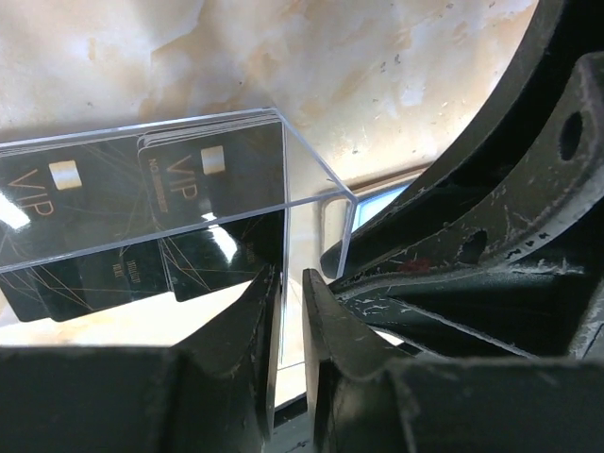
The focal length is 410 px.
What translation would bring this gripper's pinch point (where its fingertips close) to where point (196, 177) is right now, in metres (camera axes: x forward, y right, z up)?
(0.006, -0.035, 0.038)

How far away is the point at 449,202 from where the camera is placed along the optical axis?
0.410ft

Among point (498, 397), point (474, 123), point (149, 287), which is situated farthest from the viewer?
point (149, 287)

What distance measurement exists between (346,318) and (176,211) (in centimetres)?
8.9

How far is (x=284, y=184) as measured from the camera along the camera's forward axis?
6.77 inches

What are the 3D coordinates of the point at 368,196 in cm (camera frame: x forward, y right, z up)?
(21.4, 3.4, 1.5)

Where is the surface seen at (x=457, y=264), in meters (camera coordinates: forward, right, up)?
(0.096, 0.036, -0.009)

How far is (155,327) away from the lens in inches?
8.79

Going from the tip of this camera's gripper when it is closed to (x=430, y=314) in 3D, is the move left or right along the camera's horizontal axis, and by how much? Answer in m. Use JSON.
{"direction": "right", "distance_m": 0.043}

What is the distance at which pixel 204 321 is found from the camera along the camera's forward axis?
0.776 feet

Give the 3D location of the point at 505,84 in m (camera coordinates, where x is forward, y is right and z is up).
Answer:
(0.105, 0.052, 0.036)

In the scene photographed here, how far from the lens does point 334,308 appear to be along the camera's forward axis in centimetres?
10.4

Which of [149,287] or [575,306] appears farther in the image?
[149,287]

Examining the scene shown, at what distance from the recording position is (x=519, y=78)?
0.097 metres

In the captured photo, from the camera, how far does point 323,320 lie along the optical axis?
9.6cm

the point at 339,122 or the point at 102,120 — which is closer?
the point at 102,120

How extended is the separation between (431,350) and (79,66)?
0.148 m

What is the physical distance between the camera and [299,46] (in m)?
0.153

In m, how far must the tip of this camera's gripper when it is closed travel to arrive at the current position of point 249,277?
0.057

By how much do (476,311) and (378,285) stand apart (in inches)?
1.12

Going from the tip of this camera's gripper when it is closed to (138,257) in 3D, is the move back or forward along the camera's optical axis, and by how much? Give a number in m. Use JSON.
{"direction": "forward", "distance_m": 0.024}

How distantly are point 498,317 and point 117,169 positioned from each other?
5.25 inches

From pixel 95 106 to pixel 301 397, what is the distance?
12.20 inches

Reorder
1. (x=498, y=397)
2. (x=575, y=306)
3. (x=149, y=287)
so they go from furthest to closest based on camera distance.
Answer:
(x=149, y=287) → (x=575, y=306) → (x=498, y=397)

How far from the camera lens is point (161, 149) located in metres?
0.146

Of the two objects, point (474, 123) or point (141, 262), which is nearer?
point (474, 123)

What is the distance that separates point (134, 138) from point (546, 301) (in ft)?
0.456
